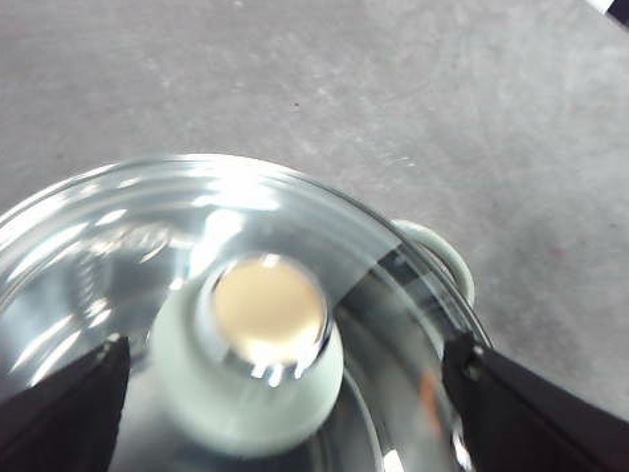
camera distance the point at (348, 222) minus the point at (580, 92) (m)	-0.429
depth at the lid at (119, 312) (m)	0.312
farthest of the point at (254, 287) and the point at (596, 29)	point at (596, 29)
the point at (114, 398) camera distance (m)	0.117
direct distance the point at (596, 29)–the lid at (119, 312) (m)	0.825
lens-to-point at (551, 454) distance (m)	0.092
